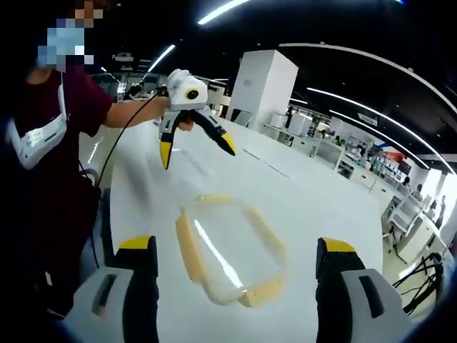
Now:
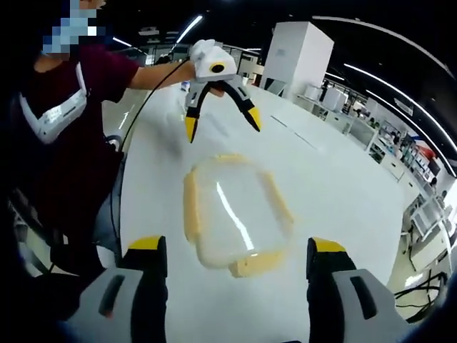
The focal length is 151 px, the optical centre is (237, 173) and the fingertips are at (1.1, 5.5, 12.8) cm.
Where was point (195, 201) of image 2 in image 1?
[192, 242]
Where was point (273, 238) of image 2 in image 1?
[271, 269]
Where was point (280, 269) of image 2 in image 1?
[284, 293]
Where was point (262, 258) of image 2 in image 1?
[267, 286]
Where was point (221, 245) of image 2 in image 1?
[227, 280]
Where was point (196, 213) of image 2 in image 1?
[197, 255]
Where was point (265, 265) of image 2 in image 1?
[271, 293]
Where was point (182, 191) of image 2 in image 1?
[176, 233]
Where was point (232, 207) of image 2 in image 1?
[227, 246]
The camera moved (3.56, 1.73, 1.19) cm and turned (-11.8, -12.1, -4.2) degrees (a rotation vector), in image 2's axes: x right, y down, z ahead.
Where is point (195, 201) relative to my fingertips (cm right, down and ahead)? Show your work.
Match in image 1: (192, 242)
Lens distortion: too large to triangulate
Depth ≈ 21.6 cm
Right of the camera ≈ -6.3 cm
Down from the camera ≈ 4.1 cm
From the fingertips = (right, down, depth) − fingertips = (-6.3, 4.1, 21.6) − (1.1, 5.5, 12.8) = (-7.4, -1.4, 8.8) cm
If I closed now, would that point be between the fingertips? no
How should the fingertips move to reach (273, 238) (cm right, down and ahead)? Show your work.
Match in image 1: (271, 269)
Lens distortion: large, but it has little effect on this depth
Without the rotation = (271, 269) rotated by (11.8, 12.1, 4.2) degrees = (295, 238)
Parallax in x = 295 − 273 = 22 px
Pixels from centre = 295 − 237 = 58 px
Depth = (focal length × move right − pixels from centre × move ahead) / parallax = (151 × 3.56 − 58 × 1.19) / 22 = (537.56 − 69.02) / 22 = 468.54 / 22 = 21.3 cm
Right of the camera ≈ 5.6 cm
Down from the camera ≈ 10.0 cm
From the fingertips = (right, down, depth) − fingertips = (5.6, 10.0, 21.3) − (1.1, 5.5, 12.8) = (4.5, 4.5, 8.5) cm
If I closed now, would that point be between the fingertips? no
